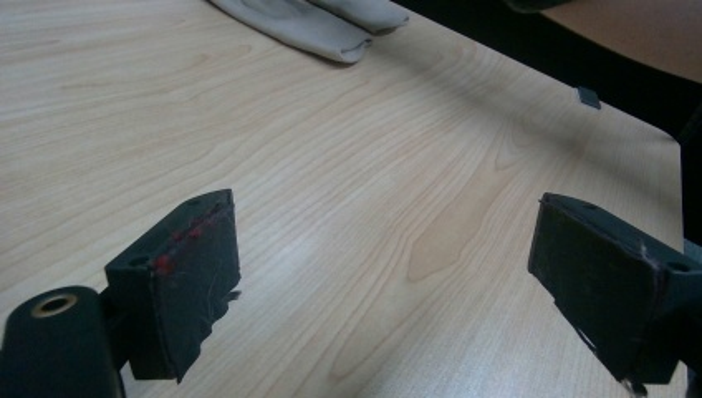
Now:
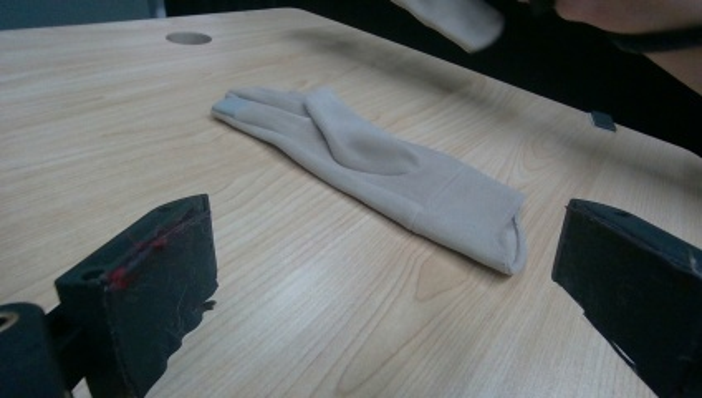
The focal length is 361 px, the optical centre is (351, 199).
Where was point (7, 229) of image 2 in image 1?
out of view
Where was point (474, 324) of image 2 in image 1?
[464, 305]
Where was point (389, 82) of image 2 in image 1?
[379, 42]
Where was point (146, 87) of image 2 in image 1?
[110, 31]
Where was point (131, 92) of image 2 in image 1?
[92, 36]
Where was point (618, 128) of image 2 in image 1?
[602, 106]
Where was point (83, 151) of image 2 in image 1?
[39, 105]
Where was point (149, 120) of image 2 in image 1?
[116, 72]
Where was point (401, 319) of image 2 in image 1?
[393, 300]
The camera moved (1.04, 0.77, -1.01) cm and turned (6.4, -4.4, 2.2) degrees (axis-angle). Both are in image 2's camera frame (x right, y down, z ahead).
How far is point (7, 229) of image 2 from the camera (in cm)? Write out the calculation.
Match in image 1: out of view, so can't triangulate
Estimated depth: about 17.0 cm
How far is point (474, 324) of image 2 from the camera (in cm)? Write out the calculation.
Match in image 1: (464, 305)
Lens distortion: small
With the camera's turn undone = (464, 305) rotated by (-6.4, 4.4, -2.2) degrees = (506, 349)
Shift in x = 506 - 474 = 32 px
Pixels from centre = 506 - 351 = 155 px
Depth = (focal length * move right - pixels from centre * move ahead) / shift = (361 * 1.04 - 155 * (-1.01)) / 32 = (375.44 - (-156.55)) / 32 = 531.99 / 32 = 16.6 cm
